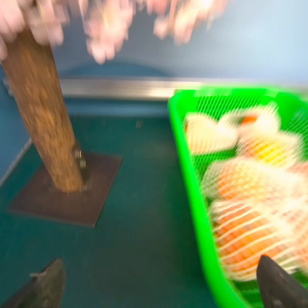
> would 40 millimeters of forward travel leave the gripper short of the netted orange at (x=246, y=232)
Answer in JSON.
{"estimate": true}
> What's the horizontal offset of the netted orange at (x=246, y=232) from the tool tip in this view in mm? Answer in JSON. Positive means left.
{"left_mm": -92}
